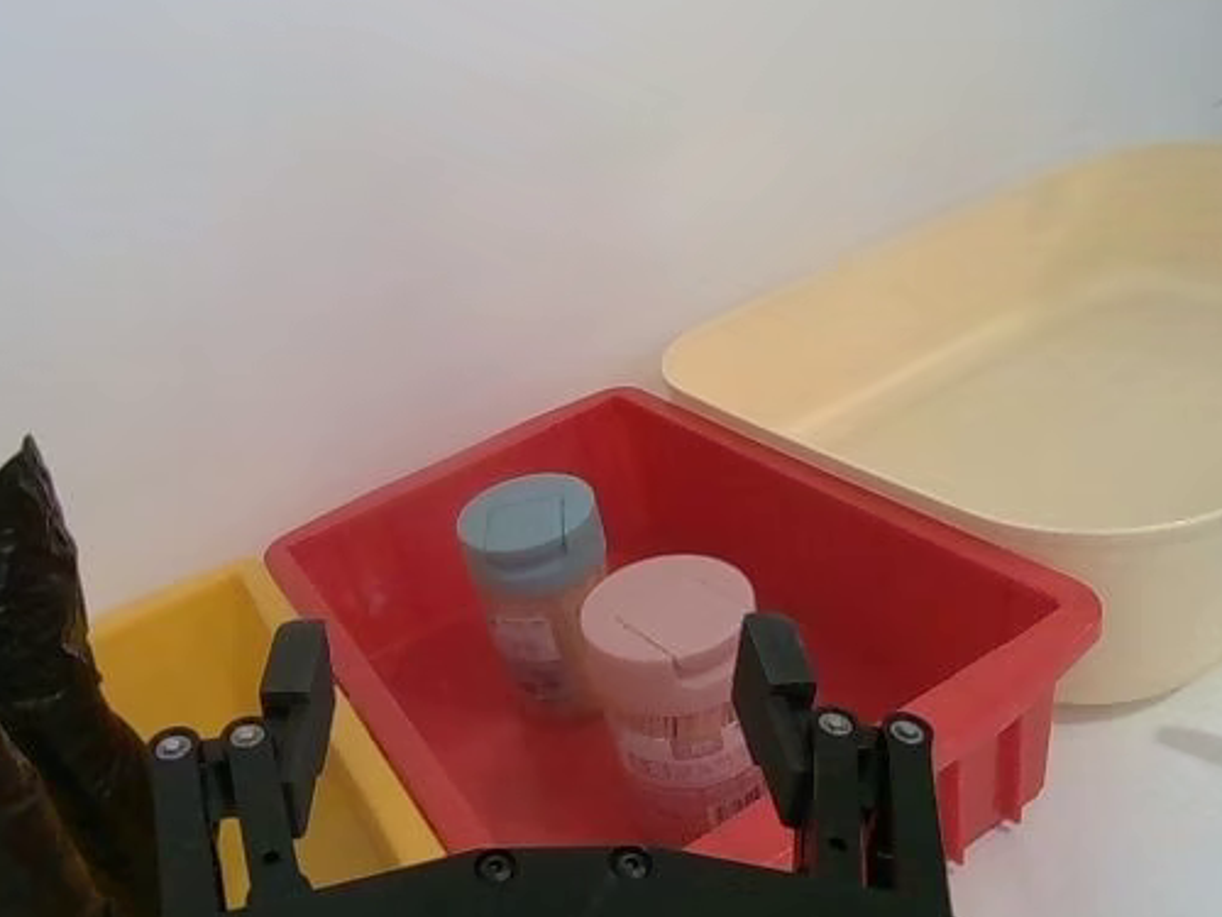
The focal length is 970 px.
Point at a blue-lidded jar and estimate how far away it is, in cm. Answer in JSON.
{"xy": [534, 539], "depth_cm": 33.9}
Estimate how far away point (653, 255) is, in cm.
50.9
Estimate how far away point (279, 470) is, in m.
0.441
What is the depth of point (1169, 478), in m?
0.439
